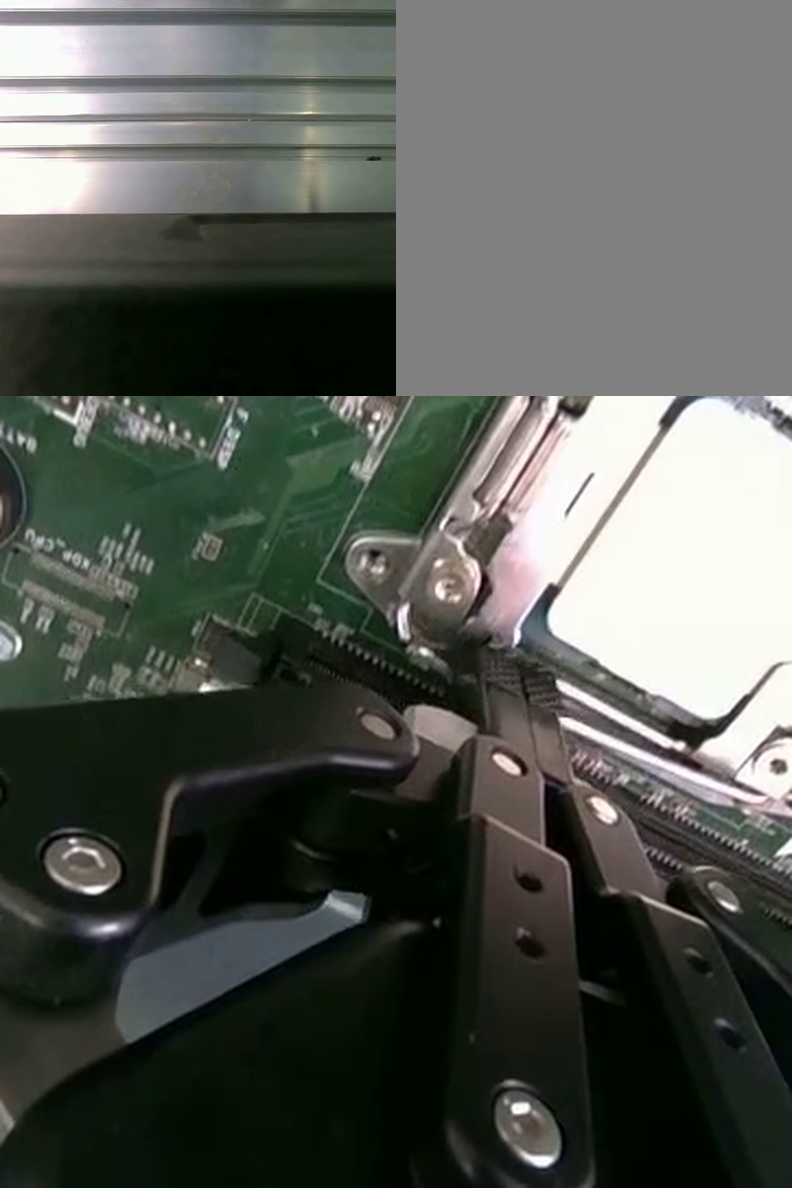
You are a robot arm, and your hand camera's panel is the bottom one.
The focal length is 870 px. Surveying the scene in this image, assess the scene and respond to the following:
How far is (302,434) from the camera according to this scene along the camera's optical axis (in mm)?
136

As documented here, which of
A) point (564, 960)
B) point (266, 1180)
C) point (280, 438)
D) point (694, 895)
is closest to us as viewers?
point (266, 1180)

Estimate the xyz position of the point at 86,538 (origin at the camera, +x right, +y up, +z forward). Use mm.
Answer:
(-52, 43, 147)

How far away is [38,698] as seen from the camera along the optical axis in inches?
6.50

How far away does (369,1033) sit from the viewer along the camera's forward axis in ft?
0.248

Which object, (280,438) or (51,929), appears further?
(280,438)

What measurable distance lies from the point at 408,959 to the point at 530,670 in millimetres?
75

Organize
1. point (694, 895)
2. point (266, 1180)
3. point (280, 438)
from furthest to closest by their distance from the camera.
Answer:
point (280, 438) > point (694, 895) > point (266, 1180)

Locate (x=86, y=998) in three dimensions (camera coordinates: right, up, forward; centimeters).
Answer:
(-2.6, -1.7, 7.3)

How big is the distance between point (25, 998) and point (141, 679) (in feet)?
0.323

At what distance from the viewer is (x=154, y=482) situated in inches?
5.56

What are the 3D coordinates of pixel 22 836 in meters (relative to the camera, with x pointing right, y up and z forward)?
(-0.031, -0.004, 0.073)

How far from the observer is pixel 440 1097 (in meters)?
0.064

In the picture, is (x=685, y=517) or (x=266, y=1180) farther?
(x=685, y=517)

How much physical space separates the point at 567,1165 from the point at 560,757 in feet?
0.241

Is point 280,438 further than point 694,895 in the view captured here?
Yes

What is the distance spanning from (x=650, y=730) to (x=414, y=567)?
0.170 feet

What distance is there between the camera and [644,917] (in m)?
0.097

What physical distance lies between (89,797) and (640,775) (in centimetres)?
11.4

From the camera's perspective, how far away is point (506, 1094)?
6.6 centimetres

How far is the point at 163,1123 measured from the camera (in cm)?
6.2

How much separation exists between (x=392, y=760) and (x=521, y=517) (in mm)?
52

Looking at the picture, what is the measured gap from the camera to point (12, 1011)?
0.070m
